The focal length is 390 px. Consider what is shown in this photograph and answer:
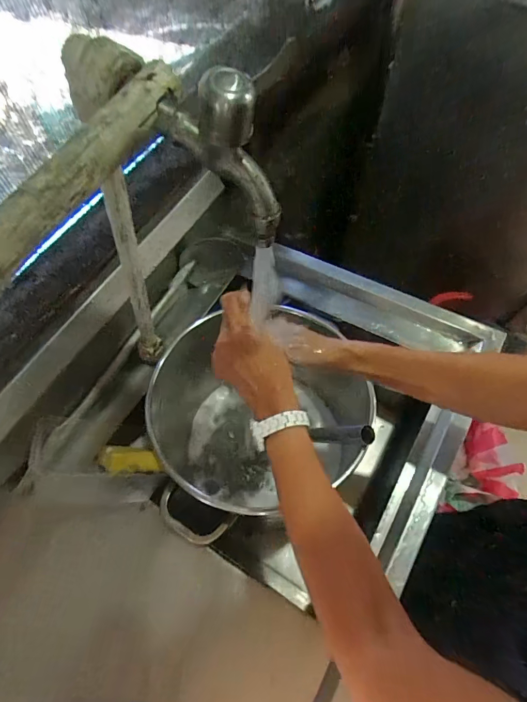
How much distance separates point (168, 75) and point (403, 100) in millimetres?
527

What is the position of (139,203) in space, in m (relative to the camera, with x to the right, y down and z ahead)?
(-0.177, -0.212, 0.557)

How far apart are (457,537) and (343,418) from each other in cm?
32.7

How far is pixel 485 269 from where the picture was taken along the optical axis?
0.843m

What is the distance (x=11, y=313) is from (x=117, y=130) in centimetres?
33.9

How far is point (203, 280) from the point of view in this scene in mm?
683

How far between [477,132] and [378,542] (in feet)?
2.189

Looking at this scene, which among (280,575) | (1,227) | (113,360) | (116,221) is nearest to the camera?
(1,227)

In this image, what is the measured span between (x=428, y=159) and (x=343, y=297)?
318 mm

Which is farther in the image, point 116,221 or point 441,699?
point 116,221

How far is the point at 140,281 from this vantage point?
0.441 metres

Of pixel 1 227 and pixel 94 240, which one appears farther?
pixel 94 240

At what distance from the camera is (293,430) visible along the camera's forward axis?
0.362 metres

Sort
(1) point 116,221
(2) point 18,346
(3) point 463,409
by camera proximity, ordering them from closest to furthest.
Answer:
(1) point 116,221, (3) point 463,409, (2) point 18,346

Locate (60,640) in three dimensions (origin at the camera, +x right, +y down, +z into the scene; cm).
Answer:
(-30.3, 43.2, 58.1)

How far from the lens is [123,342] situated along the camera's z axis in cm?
58.2

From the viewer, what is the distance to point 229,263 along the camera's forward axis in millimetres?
670

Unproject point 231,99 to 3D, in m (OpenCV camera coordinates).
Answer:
(-0.016, -0.124, 0.191)

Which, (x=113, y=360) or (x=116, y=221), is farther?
(x=113, y=360)

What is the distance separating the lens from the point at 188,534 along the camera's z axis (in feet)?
1.622

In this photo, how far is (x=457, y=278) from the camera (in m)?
0.873

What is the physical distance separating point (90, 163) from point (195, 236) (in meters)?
0.410

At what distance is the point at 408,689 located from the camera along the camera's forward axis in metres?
0.199
